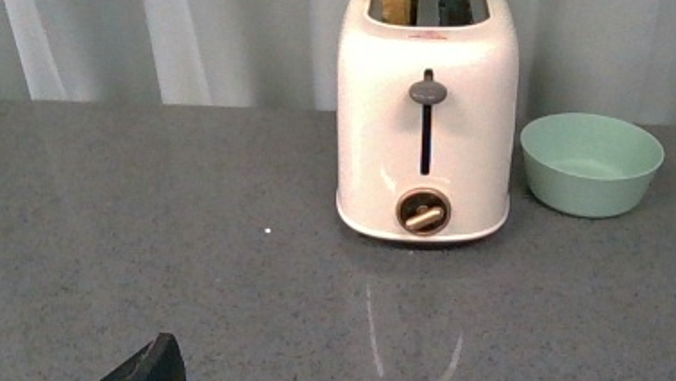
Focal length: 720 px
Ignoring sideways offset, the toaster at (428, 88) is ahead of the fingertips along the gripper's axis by 14.0 inches.
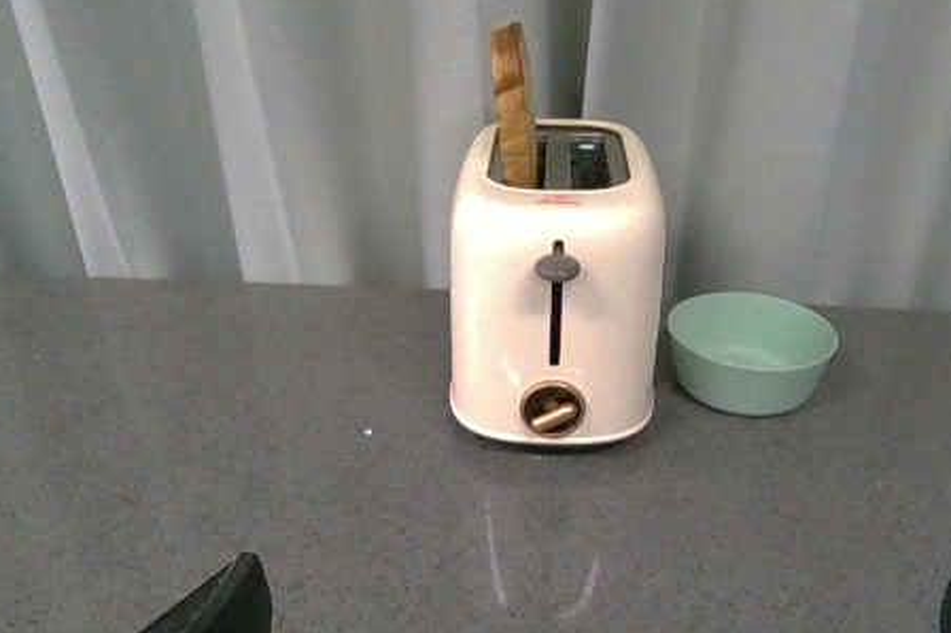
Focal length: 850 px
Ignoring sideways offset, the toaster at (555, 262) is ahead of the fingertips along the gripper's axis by 14.1 inches.
